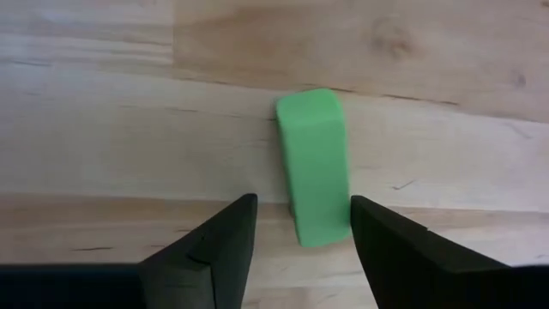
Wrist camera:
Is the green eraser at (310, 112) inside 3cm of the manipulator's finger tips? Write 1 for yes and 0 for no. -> 0
